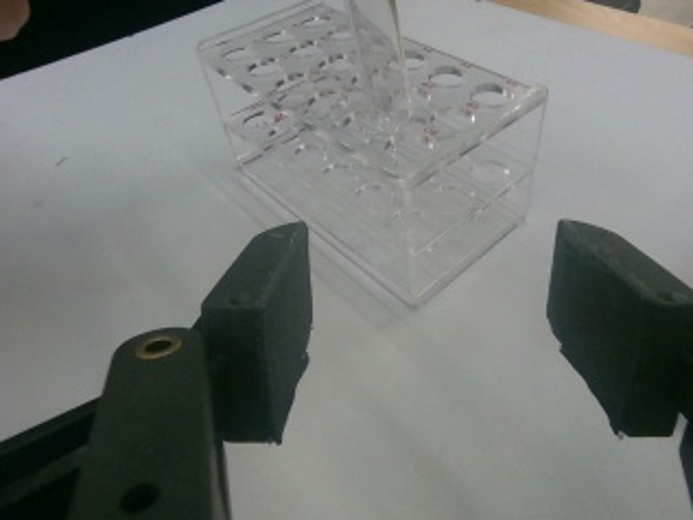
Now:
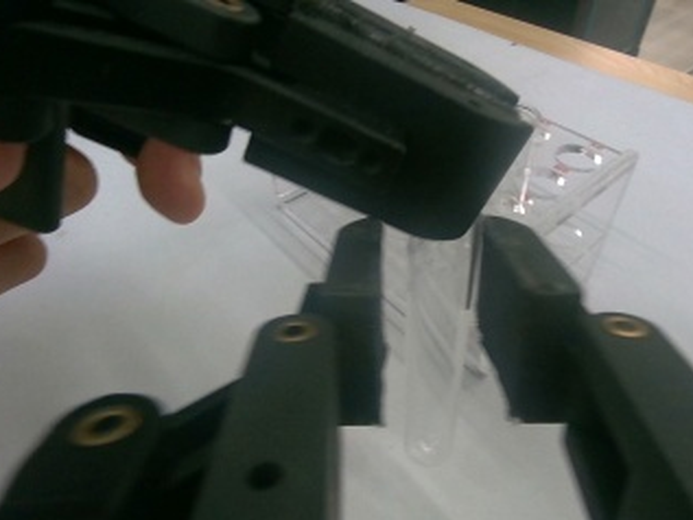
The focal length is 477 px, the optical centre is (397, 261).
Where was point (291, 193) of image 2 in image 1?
[248, 155]
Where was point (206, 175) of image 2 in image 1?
[171, 143]
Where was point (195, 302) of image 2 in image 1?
[157, 257]
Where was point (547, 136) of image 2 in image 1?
[466, 78]
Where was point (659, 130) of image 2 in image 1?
[613, 74]
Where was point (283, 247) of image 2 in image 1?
[240, 204]
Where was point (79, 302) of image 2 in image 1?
[52, 262]
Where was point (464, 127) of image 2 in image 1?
moved
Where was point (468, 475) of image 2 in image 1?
[396, 392]
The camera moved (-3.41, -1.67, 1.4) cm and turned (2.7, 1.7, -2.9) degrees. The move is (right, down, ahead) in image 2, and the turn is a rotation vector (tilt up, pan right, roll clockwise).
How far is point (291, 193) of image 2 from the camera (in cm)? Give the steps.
Match in image 1: (248, 155)
Lens distortion: small
Corrected for the turn = (248, 155) rotated by (-2.7, -1.7, 2.9) degrees = (239, 170)
Disparity in x = 239 - 291 = -52 px
Pixels from centre = 239 - 397 = -158 px
Depth = (focal length × move right - pixels from centre × move ahead) / disparity = (477 × (-3.41) - (-158) × 1.4) / (-52) = (-1626.57 - (-221.2)) / (-52) = -1405.37 / (-52) = 27.0 cm
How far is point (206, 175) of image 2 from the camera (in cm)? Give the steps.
Match in image 1: (171, 143)
Lens distortion: small
Corrected for the turn = (171, 143) rotated by (-2.7, -1.7, 2.9) degrees = (162, 153)
Disparity in x = 162 - 206 = -44 px
Pixels from centre = 162 - 397 = -235 px
Depth = (focal length × move right - pixels from centre × move ahead) / disparity = (477 × (-3.41) - (-235) × 1.4) / (-44) = (-1626.57 - (-329)) / (-44) = -1297.57 / (-44) = 29.5 cm
